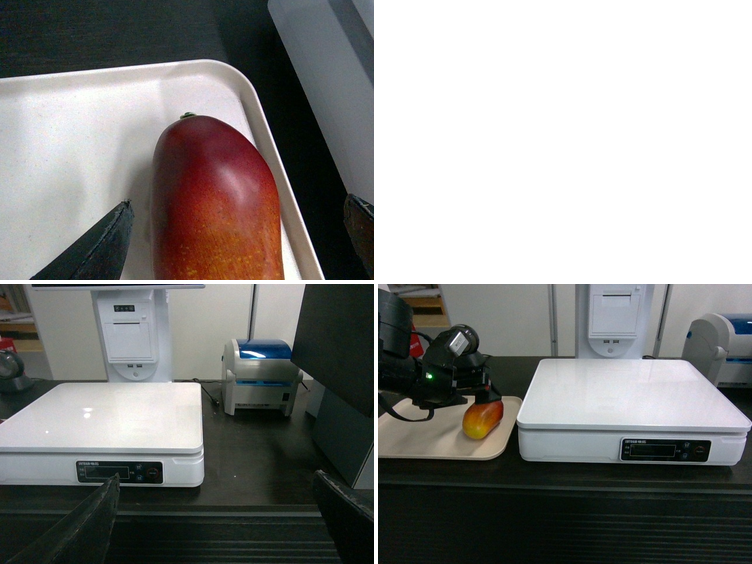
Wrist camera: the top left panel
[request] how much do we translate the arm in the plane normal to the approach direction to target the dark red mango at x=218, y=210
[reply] left by 0.007 m, down by 0.004 m
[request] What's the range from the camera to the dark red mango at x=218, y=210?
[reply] 0.102 m
